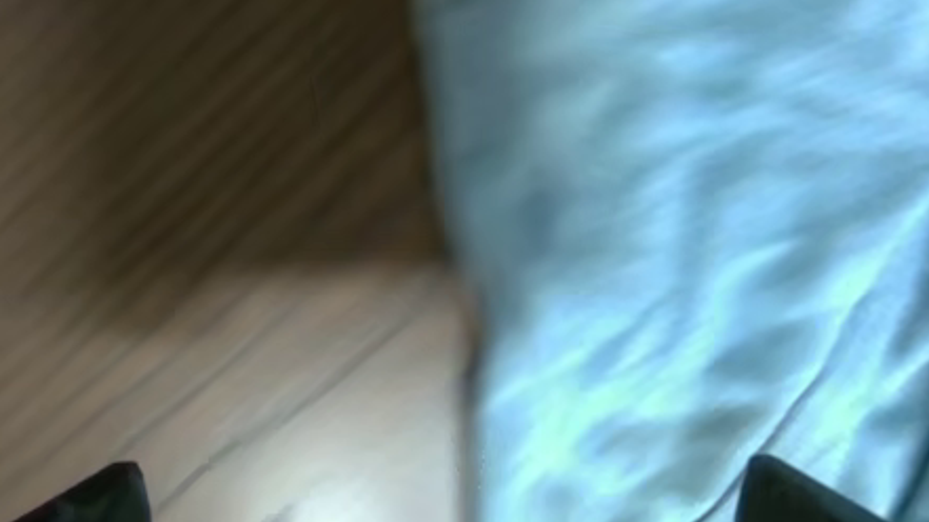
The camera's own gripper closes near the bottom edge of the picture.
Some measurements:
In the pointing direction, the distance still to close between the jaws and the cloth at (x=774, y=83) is 0.074 m.
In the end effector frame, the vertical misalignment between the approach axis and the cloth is 0.047 m up.
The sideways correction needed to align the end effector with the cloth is 0.070 m right.
